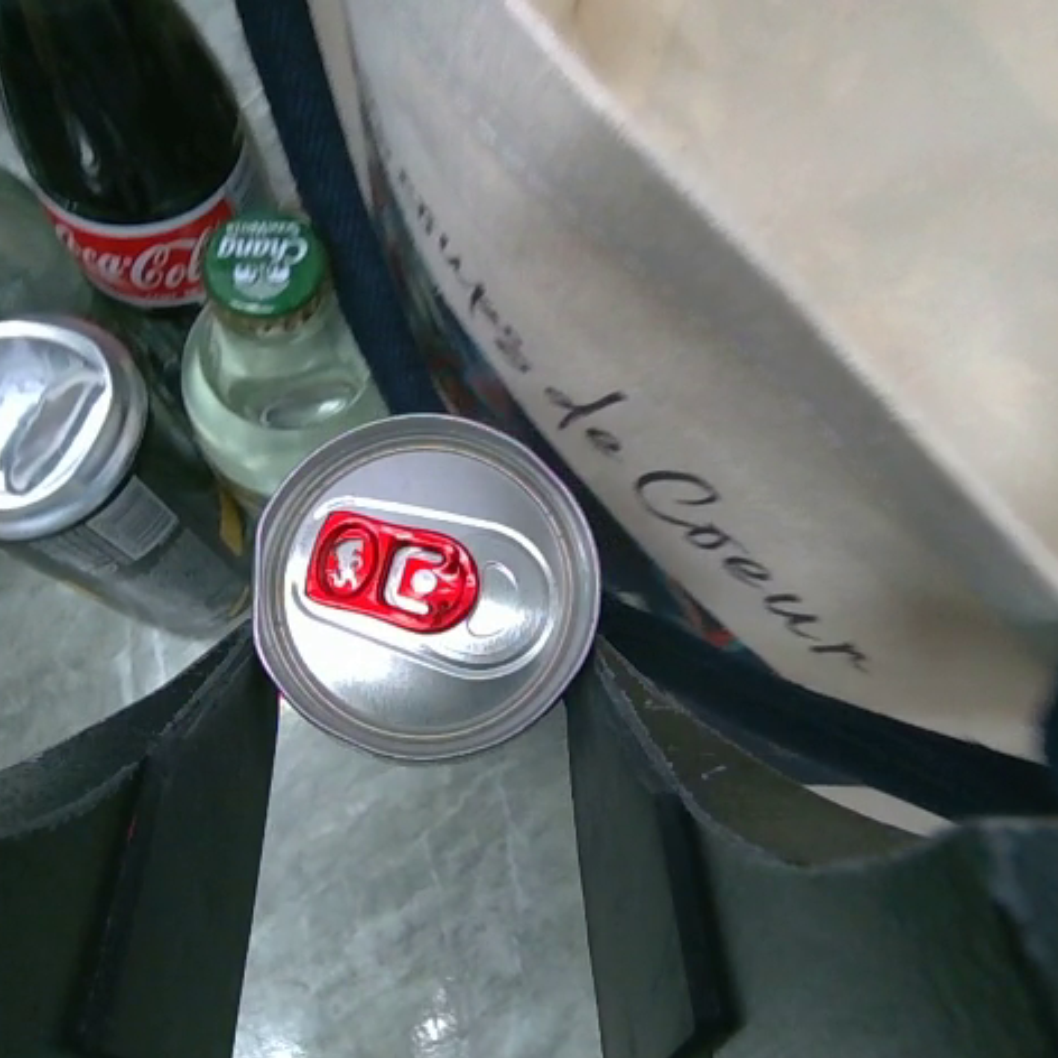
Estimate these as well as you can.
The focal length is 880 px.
Prompt: Ignoring the half of the frame that the cola bottle at <117, 99> is missing from, which half remains to look at, left or right? Format: JSON
Response: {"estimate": "left"}

Prompt: Starting at the middle of the photo, does the path to the cola bottle at <117, 99> head towards or away from the right border? Format: JSON
Response: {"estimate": "away from"}

